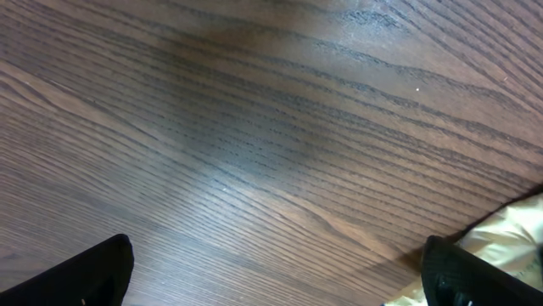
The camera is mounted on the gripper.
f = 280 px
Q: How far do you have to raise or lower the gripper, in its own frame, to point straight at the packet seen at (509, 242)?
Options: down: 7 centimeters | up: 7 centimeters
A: down: 7 centimeters
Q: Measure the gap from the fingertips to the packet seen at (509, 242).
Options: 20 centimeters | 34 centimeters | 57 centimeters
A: 20 centimeters
